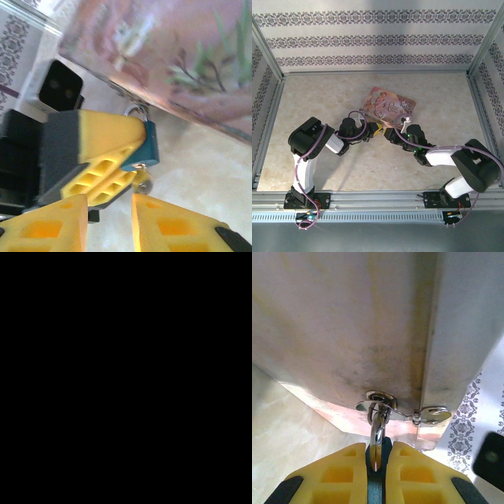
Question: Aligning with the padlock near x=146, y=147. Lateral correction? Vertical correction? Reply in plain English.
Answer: I'd say 21 mm to the right and 6 mm up.

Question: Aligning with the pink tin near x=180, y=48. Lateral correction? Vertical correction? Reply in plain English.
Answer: I'd say 29 mm to the right and 61 mm up.

